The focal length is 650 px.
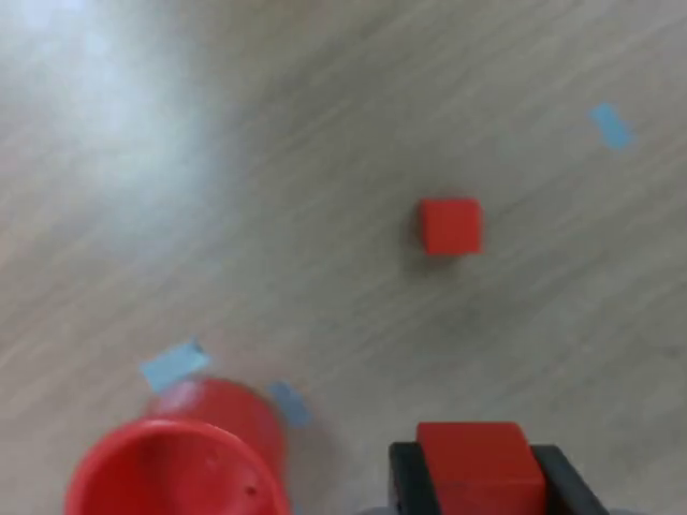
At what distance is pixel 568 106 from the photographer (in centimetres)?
32.4

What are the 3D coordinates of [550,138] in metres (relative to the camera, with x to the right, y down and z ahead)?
(0.103, -0.060, 0.326)

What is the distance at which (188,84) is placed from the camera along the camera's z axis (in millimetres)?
320

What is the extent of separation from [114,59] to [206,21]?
0.158 feet

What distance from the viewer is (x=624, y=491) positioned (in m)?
0.355

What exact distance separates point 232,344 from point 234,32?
15.5 centimetres

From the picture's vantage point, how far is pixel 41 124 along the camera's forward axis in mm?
323

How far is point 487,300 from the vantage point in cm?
33.9

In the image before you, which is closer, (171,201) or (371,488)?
(171,201)

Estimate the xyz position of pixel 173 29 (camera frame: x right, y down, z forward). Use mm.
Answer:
(-81, -110, 316)

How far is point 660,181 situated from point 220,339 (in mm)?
236

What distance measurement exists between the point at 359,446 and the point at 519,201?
15.3cm

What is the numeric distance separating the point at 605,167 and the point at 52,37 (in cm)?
27.6

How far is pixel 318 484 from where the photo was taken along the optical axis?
1.160ft

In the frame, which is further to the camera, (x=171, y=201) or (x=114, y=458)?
(x=171, y=201)

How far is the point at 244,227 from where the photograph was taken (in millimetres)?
332

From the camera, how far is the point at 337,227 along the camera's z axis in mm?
332

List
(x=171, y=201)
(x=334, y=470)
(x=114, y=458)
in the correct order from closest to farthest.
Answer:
1. (x=114, y=458)
2. (x=171, y=201)
3. (x=334, y=470)

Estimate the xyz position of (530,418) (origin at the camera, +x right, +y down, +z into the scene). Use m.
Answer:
(0.099, 0.084, 0.349)

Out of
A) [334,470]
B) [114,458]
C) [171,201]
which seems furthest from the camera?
[334,470]

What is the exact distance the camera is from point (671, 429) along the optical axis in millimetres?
350

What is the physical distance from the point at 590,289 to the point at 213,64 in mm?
220
